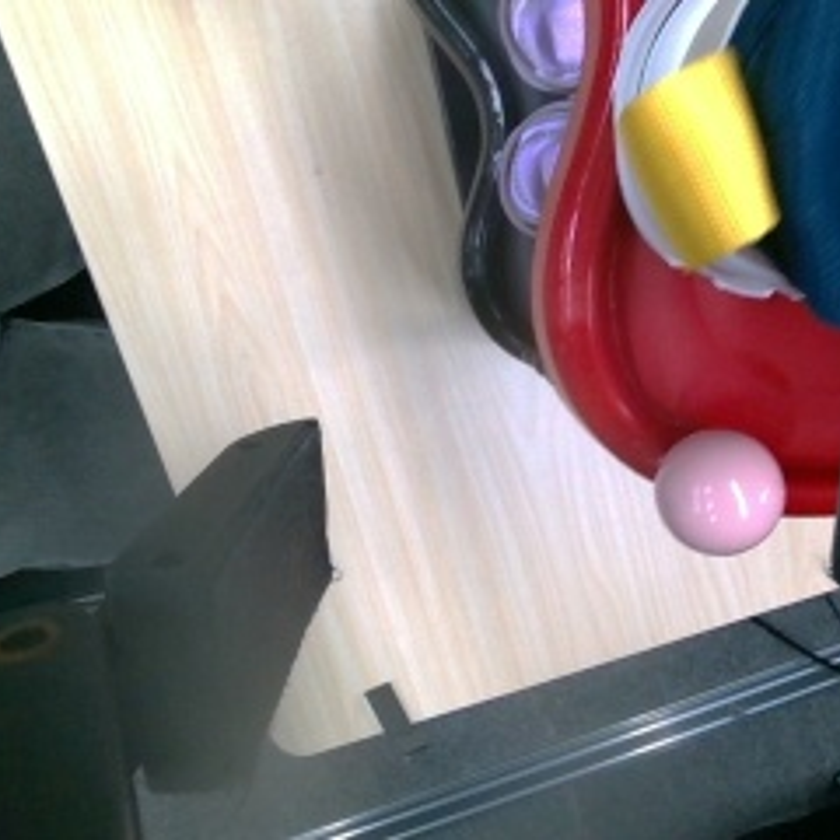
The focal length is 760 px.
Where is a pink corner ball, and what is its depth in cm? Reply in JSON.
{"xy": [719, 491], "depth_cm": 17.8}
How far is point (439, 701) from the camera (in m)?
0.570
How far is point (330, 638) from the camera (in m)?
0.544
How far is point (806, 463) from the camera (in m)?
0.204
